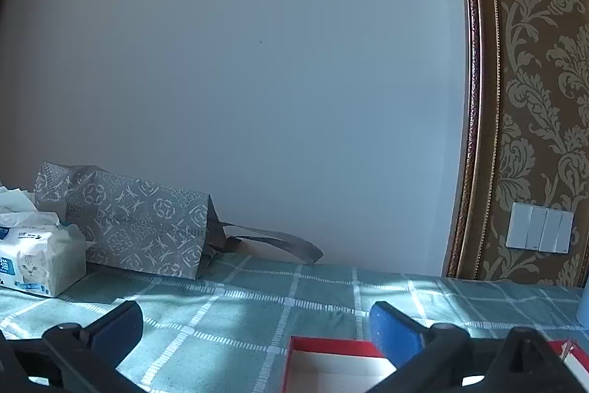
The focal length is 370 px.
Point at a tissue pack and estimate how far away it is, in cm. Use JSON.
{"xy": [28, 255], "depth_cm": 37.2}
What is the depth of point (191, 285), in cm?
47.5
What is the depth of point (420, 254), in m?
0.682
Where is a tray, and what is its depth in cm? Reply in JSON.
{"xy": [319, 344], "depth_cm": 31.0}
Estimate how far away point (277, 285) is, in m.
0.506
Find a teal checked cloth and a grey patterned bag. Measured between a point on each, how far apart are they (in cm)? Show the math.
Teal checked cloth: at (218, 321), depth ≈ 39.8 cm
Grey patterned bag: at (139, 228), depth ≈ 49.8 cm
Difference in the image plane ≈ 15.6 cm
Depth difference = 49.8 - 39.8 = 10.0 cm
Distance = √(difference in the image plane² + depth difference²) = √(15.6² + 10.0²) = 18.5 cm
